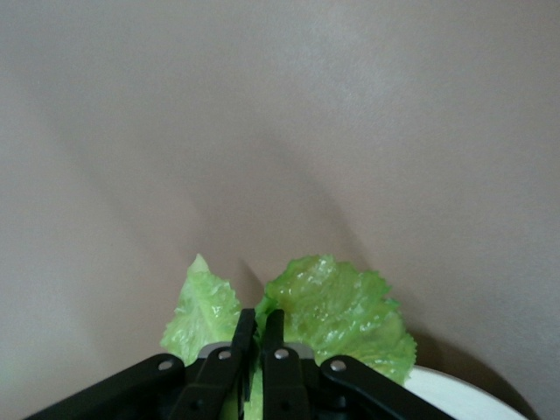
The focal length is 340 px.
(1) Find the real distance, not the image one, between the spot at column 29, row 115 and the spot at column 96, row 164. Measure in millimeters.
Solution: about 101 millimetres
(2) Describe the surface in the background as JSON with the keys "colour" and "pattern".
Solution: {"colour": "greyish beige", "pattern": "plain"}
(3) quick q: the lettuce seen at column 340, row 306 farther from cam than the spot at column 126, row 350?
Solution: no
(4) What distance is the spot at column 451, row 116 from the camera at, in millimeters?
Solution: about 210 millimetres
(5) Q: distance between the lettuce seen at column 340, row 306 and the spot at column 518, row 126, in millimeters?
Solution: about 151 millimetres
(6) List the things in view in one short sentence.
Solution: Green lettuce, a black gripper, and part of a white plate are in view on a plain surface.
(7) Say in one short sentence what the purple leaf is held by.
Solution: The leaf is green, not purple, and it is held by the black gripper.
